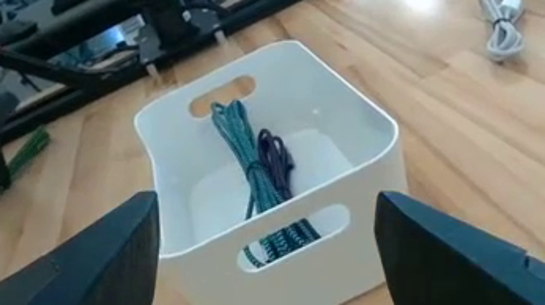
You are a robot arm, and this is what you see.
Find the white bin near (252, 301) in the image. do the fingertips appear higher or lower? Higher.
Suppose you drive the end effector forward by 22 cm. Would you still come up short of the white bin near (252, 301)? Nope.
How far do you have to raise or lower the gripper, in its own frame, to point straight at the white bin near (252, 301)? 12.4 cm down.
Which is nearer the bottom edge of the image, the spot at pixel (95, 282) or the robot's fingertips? The spot at pixel (95, 282).
